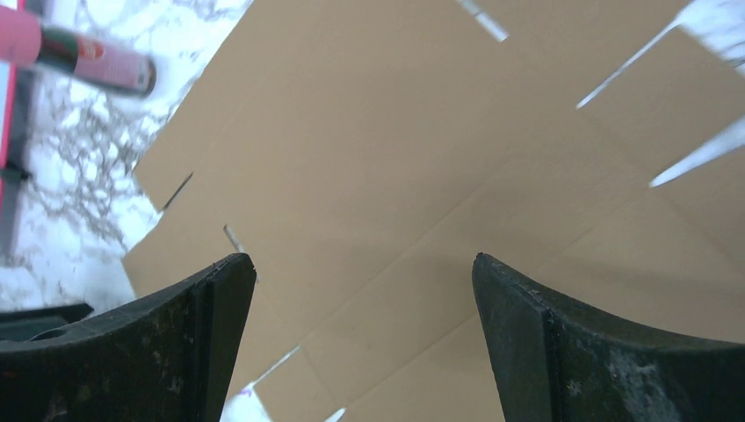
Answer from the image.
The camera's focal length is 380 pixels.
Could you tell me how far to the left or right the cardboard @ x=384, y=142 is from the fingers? right by 0.5 in
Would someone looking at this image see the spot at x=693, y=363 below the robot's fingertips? yes
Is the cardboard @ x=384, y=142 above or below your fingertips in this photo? above
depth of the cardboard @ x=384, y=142 10.7 in
